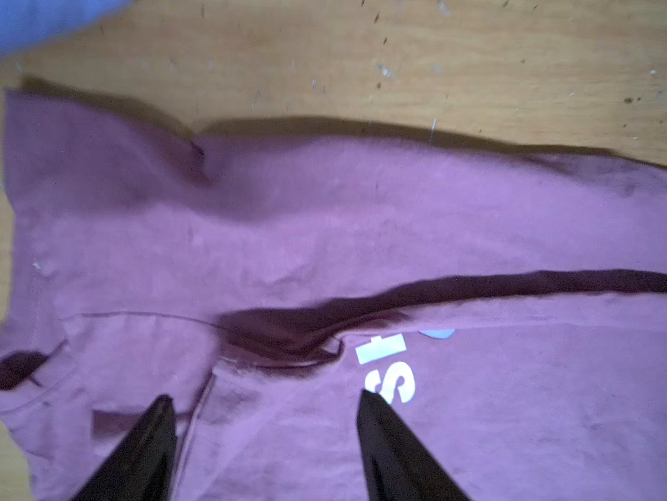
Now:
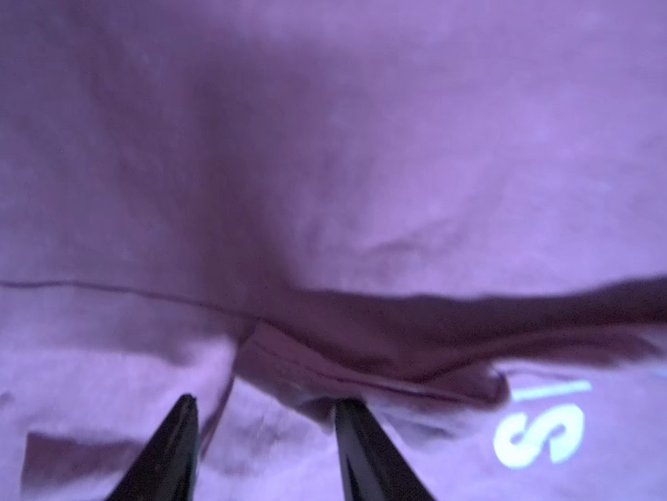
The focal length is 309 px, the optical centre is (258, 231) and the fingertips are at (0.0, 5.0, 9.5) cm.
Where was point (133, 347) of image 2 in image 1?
[155, 348]
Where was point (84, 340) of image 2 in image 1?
[129, 345]
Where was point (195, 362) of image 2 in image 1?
[189, 354]
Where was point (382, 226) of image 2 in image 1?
[277, 270]
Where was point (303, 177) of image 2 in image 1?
[236, 250]
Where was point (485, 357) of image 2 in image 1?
[332, 333]
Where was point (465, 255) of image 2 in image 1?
[318, 280]
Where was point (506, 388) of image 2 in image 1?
[343, 346]
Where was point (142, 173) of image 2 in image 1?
[162, 256]
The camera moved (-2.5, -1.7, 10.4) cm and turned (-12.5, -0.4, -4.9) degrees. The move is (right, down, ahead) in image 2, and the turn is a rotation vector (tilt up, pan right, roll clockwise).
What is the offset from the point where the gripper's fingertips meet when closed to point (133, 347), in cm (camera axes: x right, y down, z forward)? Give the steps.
Same point in image 1: (155, 348)
Lens distortion: small
With the camera's turn undone = (155, 348) rotated by (12.5, 0.4, 4.9) degrees = (156, 267)
Parallax in y = 267 - 347 = -80 px
Pixels from centre = 267 - 231 = 36 px
Depth = (focal length × move down - pixels from centre × move ahead) / parallax = (309 × (-1.7) - 36 × 10.4) / (-80) = (-525.3 - 374.4) / (-80) = -899.7 / (-80) = 11.2 cm
Right of the camera ≈ -4.6 cm
Down from the camera ≈ 4.0 cm
Offset = (right, down, depth) - fingertips = (-4.6, 4.0, 11.2) - (0.0, 5.0, 9.5) = (-4.6, -1.0, 1.7) cm
Between the fingers? no
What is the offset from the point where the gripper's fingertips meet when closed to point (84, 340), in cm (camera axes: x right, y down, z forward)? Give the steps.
Same point in image 1: (129, 345)
Lens distortion: small
With the camera's turn undone = (129, 345) rotated by (12.5, 0.4, 4.9) degrees = (132, 262)
Parallax in y = 262 - 340 = -78 px
Pixels from centre = 262 - 231 = 31 px
Depth = (focal length × move down - pixels from centre × move ahead) / parallax = (309 × (-1.7) - 31 × 10.4) / (-78) = (-525.3 - 322.4) / (-78) = -847.7 / (-78) = 10.9 cm
Right of the camera ≈ -6.2 cm
Down from the camera ≈ 3.6 cm
Offset = (right, down, depth) - fingertips = (-6.2, 3.6, 10.9) - (0.0, 5.0, 9.5) = (-6.2, -1.4, 1.4) cm
Between the fingers? no
